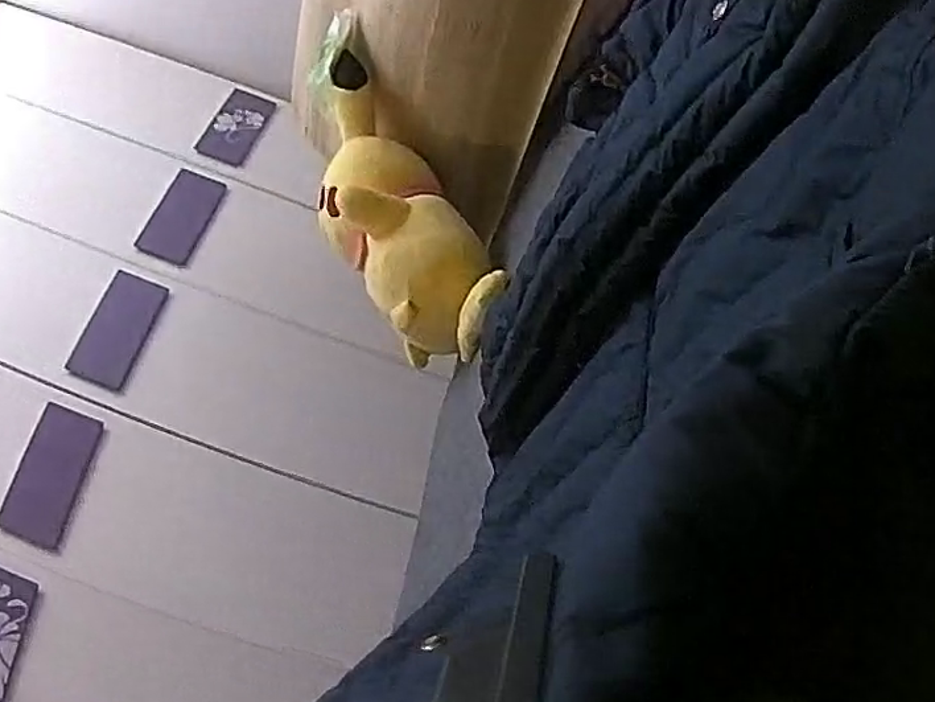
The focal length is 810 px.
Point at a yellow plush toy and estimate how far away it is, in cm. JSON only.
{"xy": [390, 220], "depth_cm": 95.8}
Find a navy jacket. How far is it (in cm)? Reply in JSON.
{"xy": [786, 40], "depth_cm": 32.2}
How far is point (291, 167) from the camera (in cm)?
225.7
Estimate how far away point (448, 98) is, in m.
0.998
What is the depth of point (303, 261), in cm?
208.9
